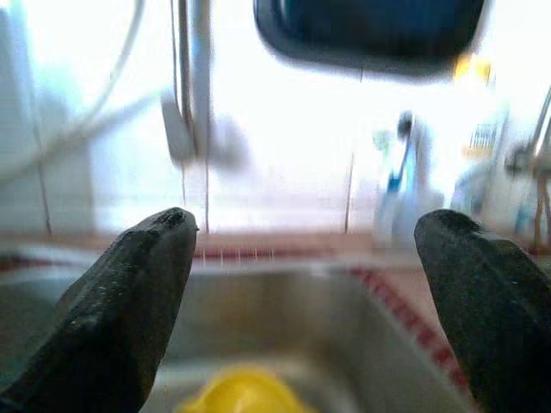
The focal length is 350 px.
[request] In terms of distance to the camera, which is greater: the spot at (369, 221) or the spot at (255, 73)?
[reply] The spot at (369, 221).
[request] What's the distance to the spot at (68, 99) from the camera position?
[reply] 38.0 centimeters.
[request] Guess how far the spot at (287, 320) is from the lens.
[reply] 39.7 centimeters.
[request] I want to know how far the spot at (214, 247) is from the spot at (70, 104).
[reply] 22.8 centimeters.
